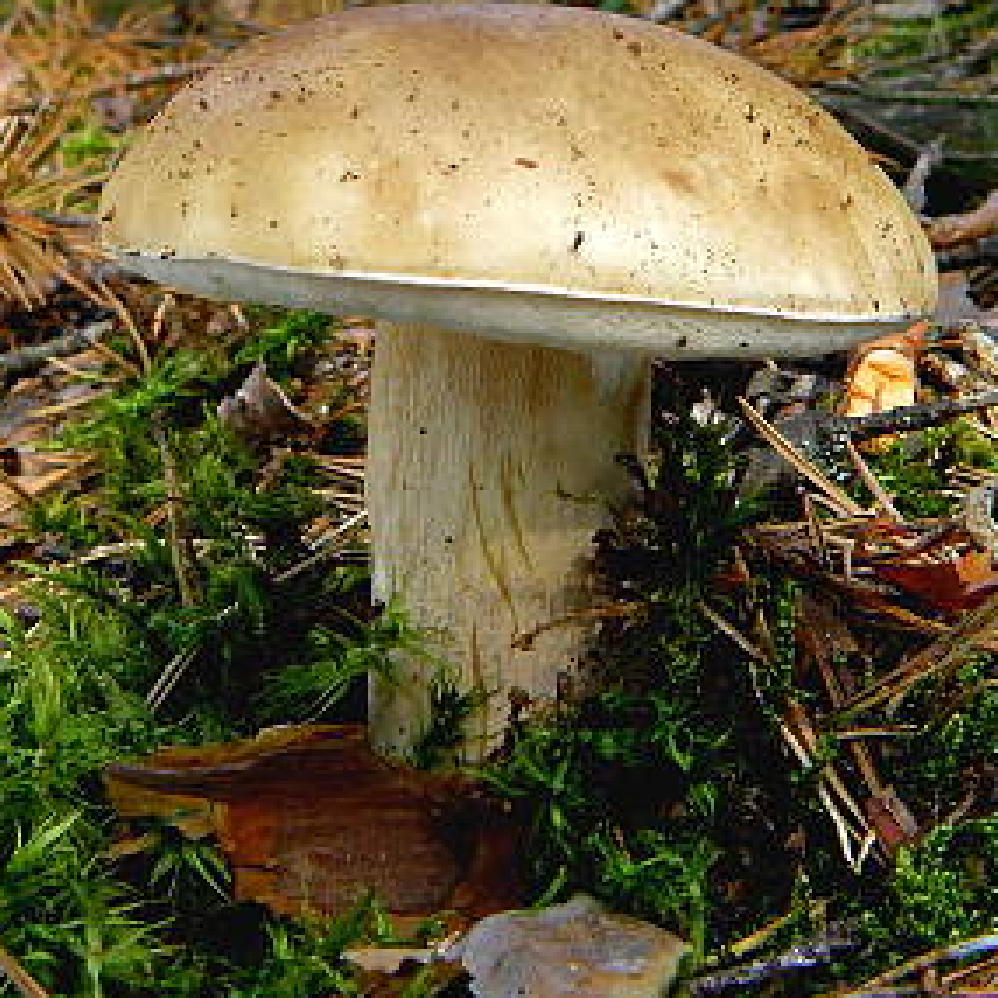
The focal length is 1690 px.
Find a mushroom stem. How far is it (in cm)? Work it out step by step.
Pixel: (491, 516)
Opposite edges: (463, 758), (513, 344)
Size in the image = √((513 − 463)² + (758 − 344)²) = 417 px
True size ≈ 6.8 cm
Distance = focal length × true size ÷ size in the image = 1690 × 6.8 ÷ 417 = 27.6 cm
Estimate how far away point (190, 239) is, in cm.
22.6
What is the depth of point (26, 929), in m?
0.241
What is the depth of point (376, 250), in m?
0.214
